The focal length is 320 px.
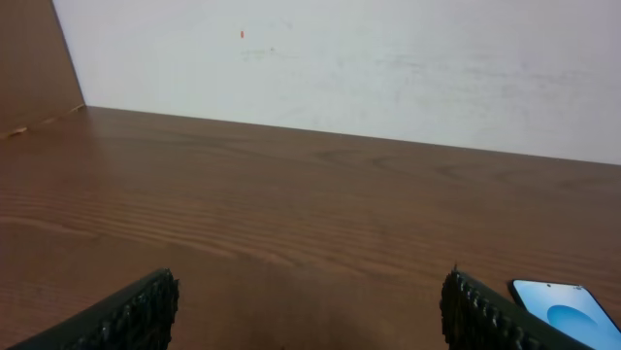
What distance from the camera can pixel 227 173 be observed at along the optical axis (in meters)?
0.474

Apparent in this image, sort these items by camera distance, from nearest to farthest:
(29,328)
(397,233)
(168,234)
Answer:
(29,328)
(168,234)
(397,233)

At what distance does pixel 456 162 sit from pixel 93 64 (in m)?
0.724

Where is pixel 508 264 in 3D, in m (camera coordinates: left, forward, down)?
(-0.216, 0.345, 0.098)

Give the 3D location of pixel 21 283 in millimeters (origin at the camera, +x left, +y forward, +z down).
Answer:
(270, 289, 100)

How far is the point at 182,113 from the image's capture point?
25.79 inches

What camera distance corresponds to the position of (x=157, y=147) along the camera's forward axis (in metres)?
0.535

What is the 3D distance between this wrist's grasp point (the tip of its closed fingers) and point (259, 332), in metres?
0.199

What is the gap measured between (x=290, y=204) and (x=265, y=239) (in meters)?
0.073

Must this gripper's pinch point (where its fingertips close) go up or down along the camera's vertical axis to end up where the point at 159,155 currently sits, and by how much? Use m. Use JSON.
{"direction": "up", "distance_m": 0.067}

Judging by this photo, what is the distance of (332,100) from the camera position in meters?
0.600

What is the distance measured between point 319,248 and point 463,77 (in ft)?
1.346

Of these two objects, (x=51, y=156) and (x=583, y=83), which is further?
(x=583, y=83)

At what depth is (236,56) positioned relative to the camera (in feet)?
1.912

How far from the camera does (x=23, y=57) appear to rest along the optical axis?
545 mm

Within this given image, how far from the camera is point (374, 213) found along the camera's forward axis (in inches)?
16.22

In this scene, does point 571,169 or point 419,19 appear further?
point 571,169

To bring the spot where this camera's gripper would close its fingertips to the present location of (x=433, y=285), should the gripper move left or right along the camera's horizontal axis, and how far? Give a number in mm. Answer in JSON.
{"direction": "right", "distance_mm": 122}

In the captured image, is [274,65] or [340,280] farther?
[274,65]

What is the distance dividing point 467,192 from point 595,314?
0.211 meters

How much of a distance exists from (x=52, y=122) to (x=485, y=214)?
766 millimetres

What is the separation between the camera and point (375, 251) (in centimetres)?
35.2

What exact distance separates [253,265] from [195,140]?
324 millimetres

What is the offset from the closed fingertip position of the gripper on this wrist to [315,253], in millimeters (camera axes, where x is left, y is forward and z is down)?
(-4, 250, 51)

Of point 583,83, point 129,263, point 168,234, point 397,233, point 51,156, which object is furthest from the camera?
point 583,83

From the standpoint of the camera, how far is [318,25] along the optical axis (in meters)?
0.538

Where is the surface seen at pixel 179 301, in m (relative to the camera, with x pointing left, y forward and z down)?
(0.121, 0.283, 0.114)
